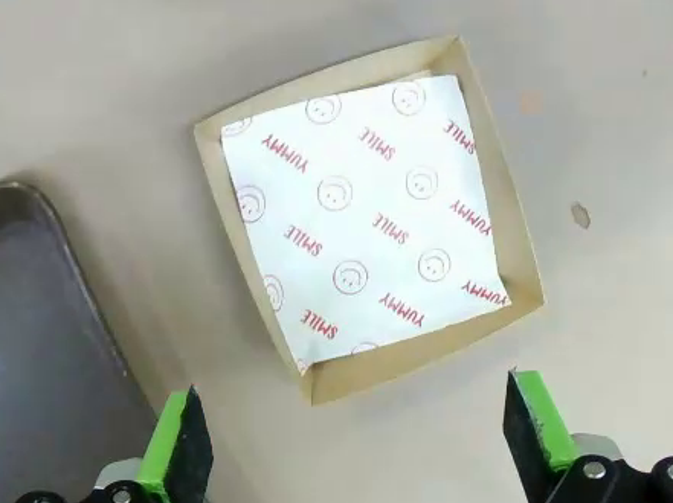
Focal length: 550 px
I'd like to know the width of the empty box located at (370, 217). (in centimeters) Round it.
14 cm.
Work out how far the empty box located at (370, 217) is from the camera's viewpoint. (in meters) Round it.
0.28 m.
